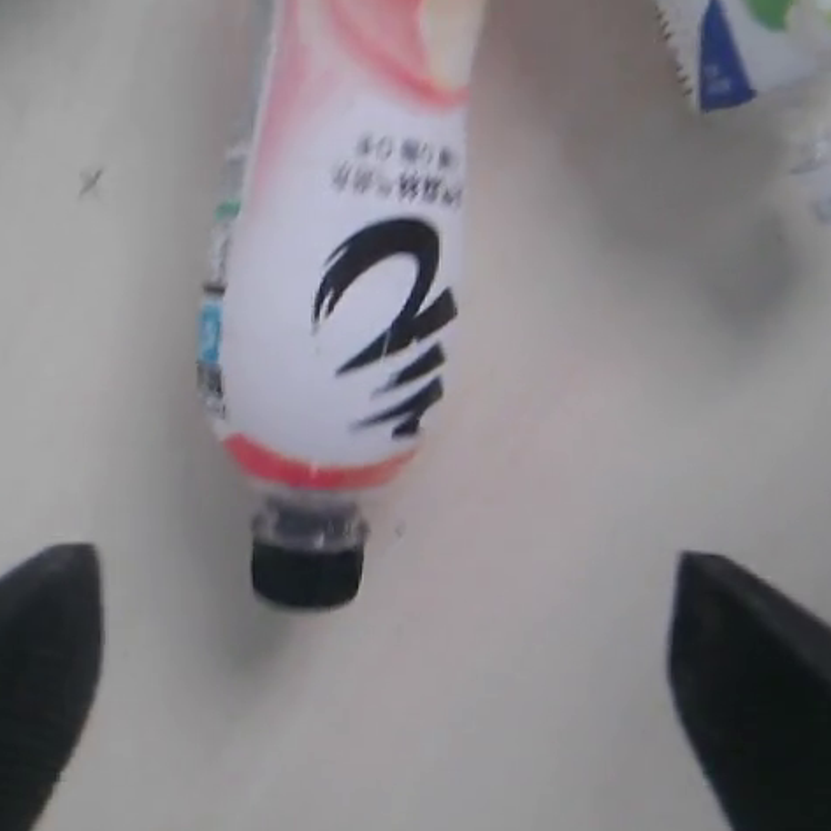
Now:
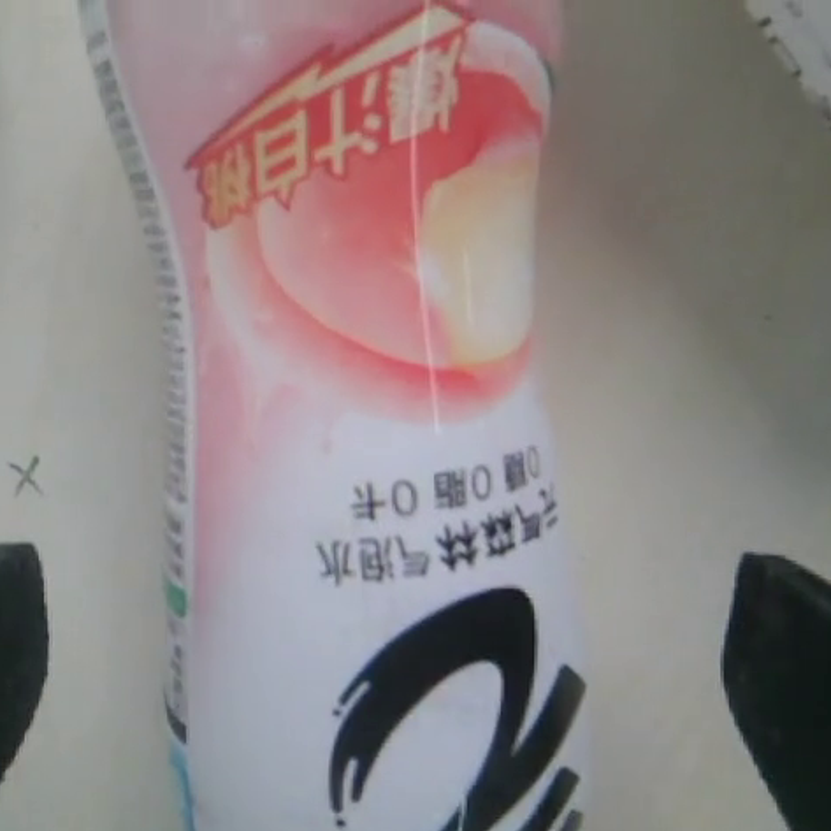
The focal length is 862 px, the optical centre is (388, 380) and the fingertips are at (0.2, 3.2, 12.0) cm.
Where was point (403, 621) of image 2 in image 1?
[372, 218]
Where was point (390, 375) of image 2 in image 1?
[392, 74]
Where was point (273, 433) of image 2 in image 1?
[319, 96]
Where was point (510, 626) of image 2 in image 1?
[426, 242]
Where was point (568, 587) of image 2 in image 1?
[461, 249]
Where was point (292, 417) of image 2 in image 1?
[332, 88]
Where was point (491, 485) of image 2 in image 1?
[431, 158]
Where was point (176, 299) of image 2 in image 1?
[273, 9]
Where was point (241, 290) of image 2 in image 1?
[314, 8]
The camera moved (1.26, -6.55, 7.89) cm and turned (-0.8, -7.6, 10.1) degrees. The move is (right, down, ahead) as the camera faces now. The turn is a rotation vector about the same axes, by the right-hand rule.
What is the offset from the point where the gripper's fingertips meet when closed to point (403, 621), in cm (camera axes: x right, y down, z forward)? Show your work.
Match in image 1: (372, 218)
Lens distortion: small
Corrected for the turn = (372, 218) rotated by (0.8, 7.6, -10.1) degrees = (457, 200)
Parallax in y = 200 - 621 = -421 px
Pixels from centre = 200 - 380 = -180 px
Depth = (focal length * move down - pixels from centre * move ahead) / parallax = (862 * (-6.55) - (-180) * 7.89) / (-421) = (-5646.1 - (-1420.2)) / (-421) = -4225.9 / (-421) = 10.0 cm
Right of the camera = (x - centre x) * depth / focal length = (403 - 388) * 10.0 / 862 = 0.2 cm
Down from the camera = (y - centre y) * depth / focal length = (621 - 380) * 10.0 / 862 = 2.8 cm
Offset = (right, down, depth) - fingertips = (0.2, 2.8, 10.0) - (0.2, 3.2, 12.0) = (0.0, -0.4, -2.0) cm
Between the fingers? maybe
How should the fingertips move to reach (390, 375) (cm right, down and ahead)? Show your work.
Match in image 1: (392, 74)
Lens distortion: small
Corrected for the turn = (392, 74) rotated by (0.8, 7.6, -10.1) degrees = (451, 53)
Parallax in y = 53 - 375 = -322 px
Pixels from centre = 53 - 380 = -327 px
Depth = (focal length * move down - pixels from centre * move ahead) / parallax = (862 * (-6.55) - (-327) * 7.89) / (-322) = (-5646.1 - (-2580.03)) / (-322) = -3066.07 / (-322) = 9.5 cm
Right of the camera = (x - centre x) * depth / focal length = (390 - 388) * 9.5 / 862 = 0.0 cm
Down from the camera = (y - centre y) * depth / focal length = (375 - 380) * 9.5 / 862 = -0.1 cm
Offset = (right, down, depth) - fingertips = (0.0, -0.1, 9.5) - (0.2, 3.2, 12.0) = (-0.2, -3.3, -2.5) cm
Between the fingers? no
